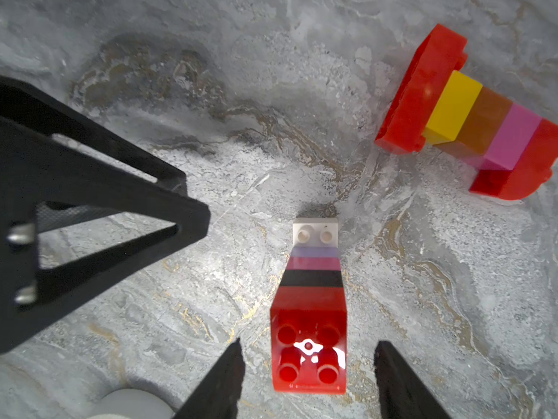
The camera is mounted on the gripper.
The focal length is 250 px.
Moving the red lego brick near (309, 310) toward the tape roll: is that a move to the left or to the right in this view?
Left.
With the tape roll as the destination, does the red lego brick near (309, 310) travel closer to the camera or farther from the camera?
Farther.
